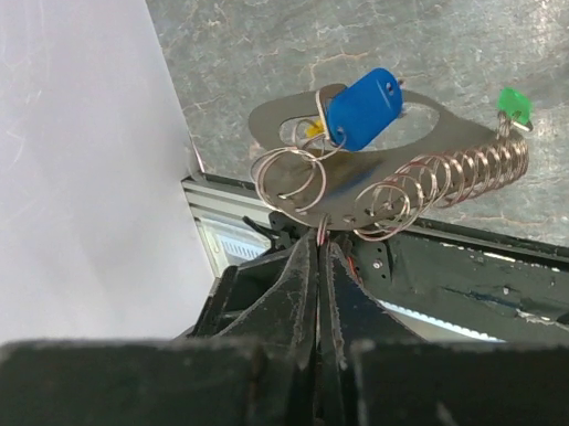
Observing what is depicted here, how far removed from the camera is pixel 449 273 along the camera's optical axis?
1.727 feet

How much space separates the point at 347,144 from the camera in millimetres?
177

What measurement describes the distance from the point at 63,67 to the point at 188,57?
0.560ft

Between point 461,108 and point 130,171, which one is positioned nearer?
point 461,108

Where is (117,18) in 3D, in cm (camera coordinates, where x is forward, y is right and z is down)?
(70.1, -24.0, -28.4)

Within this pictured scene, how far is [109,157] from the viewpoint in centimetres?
73.9

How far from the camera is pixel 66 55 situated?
66.6 cm

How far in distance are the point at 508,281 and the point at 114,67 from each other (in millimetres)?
608

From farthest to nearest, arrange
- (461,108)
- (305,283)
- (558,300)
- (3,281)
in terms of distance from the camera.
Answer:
(3,281) > (558,300) > (461,108) > (305,283)

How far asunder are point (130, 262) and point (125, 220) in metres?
0.072

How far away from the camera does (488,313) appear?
51.4 centimetres

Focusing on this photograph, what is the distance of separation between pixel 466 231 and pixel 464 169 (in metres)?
0.345

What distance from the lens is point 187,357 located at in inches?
1.37

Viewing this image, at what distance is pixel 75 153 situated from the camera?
70.1 centimetres

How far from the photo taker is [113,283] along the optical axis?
786mm

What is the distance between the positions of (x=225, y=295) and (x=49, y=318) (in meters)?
0.600

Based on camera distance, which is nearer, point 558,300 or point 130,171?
point 558,300

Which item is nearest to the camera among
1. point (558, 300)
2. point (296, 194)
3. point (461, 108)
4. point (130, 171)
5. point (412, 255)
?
point (296, 194)

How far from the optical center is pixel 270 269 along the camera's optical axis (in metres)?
0.213

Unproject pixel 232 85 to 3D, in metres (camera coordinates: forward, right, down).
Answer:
(0.622, -0.066, -0.166)

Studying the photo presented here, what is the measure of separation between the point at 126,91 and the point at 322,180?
643 millimetres

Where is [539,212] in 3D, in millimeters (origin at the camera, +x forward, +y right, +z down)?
(419, 235, 0)

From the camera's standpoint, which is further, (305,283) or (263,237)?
(263,237)
